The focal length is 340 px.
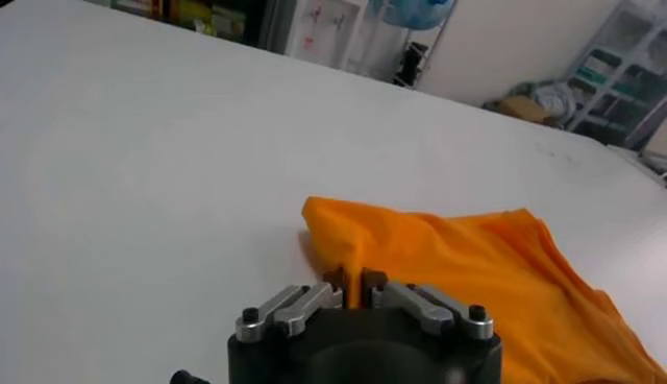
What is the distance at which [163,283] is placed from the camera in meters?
0.20

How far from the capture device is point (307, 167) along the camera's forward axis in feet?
1.13

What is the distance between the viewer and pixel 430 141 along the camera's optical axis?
507 mm

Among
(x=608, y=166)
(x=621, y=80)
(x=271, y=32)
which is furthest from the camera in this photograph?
(x=621, y=80)

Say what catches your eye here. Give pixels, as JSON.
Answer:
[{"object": "orange cloth", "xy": [354, 273]}]

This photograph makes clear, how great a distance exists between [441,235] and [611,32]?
9.240 feet

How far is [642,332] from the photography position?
329mm

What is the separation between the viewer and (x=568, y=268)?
33.4 centimetres

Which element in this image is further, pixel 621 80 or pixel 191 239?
pixel 621 80

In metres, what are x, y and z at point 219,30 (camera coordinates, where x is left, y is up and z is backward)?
(0.510, 0.741, -1.523)

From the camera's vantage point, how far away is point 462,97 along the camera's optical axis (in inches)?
90.00

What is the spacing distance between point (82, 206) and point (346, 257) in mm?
180

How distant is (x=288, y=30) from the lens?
1412mm

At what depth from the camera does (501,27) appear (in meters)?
2.02

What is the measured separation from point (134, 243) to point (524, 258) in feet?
1.12

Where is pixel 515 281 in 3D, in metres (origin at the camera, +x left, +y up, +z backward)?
(-0.156, -0.072, -0.294)

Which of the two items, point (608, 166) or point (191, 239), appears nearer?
point (191, 239)

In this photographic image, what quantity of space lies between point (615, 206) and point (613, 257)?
20.0 cm
